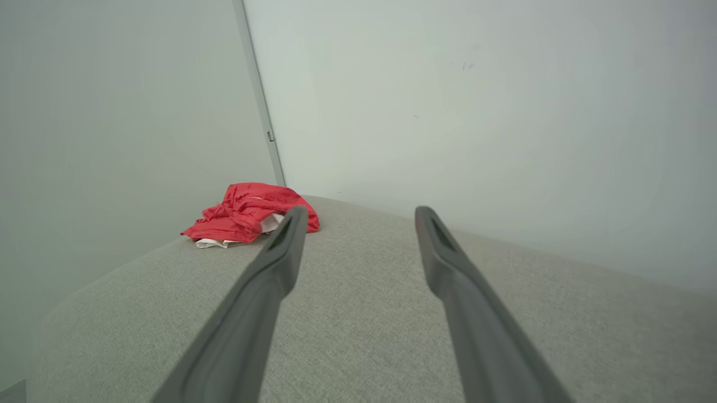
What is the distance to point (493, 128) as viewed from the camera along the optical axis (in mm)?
504

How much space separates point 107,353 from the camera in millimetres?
282

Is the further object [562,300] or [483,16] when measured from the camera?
[483,16]

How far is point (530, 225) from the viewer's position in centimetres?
51.9

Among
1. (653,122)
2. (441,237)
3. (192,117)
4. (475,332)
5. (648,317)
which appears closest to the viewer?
(475,332)

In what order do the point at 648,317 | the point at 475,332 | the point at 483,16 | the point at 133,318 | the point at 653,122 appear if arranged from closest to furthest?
the point at 475,332 < the point at 648,317 < the point at 133,318 < the point at 653,122 < the point at 483,16

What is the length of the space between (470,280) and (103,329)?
44.0 centimetres

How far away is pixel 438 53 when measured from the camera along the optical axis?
52.2 centimetres

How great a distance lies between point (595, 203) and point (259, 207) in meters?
0.56

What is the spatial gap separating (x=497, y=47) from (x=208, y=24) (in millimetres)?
736

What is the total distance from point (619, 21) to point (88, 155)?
101.4 centimetres

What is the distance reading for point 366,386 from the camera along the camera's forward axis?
0.22 m

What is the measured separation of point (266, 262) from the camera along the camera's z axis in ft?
0.26

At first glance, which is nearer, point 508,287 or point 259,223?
point 508,287

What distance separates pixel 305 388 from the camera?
0.724 ft

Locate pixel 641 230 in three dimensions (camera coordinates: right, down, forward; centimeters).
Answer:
(45.1, 5.0, 41.2)

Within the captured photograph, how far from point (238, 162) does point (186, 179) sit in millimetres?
163

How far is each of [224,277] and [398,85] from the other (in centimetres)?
50.2

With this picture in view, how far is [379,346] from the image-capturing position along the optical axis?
0.811 feet

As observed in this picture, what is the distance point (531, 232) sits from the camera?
0.52m

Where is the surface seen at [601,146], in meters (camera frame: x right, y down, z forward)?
(0.381, -0.082, 0.413)

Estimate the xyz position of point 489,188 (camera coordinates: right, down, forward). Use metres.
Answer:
(0.266, -0.021, 0.546)

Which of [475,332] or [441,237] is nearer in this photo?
[475,332]
